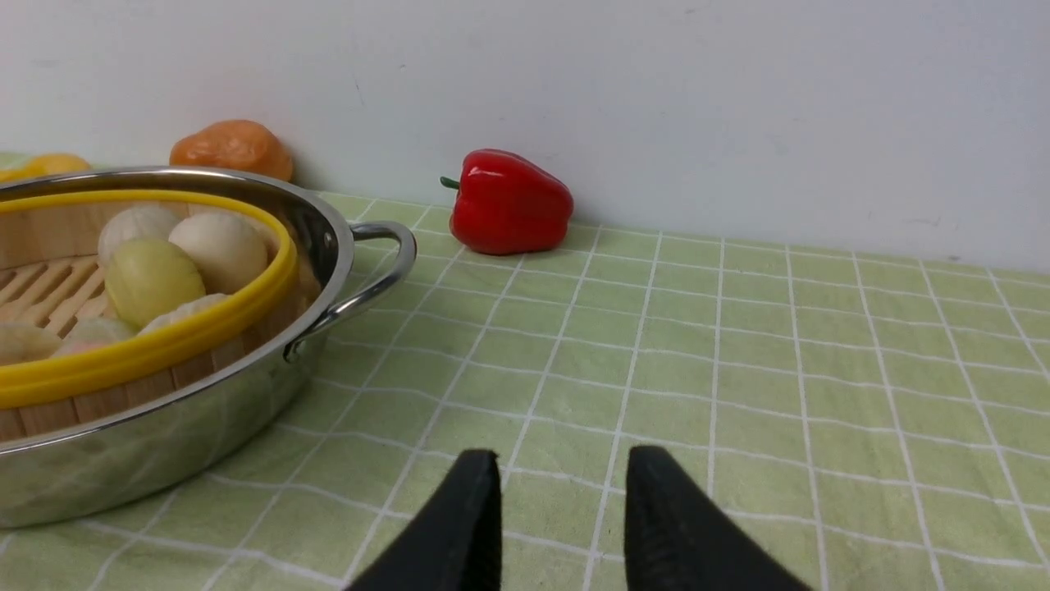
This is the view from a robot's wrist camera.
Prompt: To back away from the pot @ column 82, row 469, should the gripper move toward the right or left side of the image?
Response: right

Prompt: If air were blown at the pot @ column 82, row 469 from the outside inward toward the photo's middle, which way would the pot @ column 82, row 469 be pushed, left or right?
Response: right

